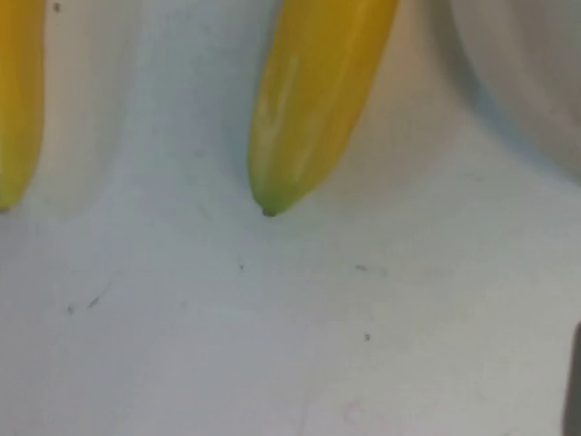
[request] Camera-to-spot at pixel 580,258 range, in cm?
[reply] 26
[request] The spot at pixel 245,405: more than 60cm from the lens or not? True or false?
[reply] false
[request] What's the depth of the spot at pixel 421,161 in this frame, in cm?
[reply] 29
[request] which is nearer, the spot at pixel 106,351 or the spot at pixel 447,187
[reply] spot at pixel 447,187
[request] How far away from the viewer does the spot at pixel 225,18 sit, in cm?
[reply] 32
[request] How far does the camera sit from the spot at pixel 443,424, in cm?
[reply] 28
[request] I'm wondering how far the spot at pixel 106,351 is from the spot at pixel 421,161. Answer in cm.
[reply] 15
